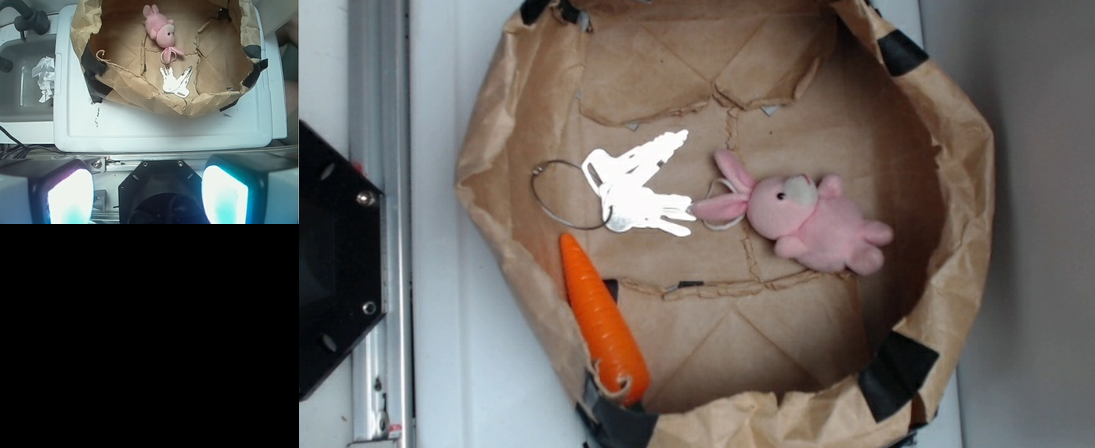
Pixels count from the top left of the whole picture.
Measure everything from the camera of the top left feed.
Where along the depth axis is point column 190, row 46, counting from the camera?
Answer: around 29.0 cm
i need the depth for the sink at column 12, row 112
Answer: around 30.8 cm
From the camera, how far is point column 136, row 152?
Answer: around 28.5 cm
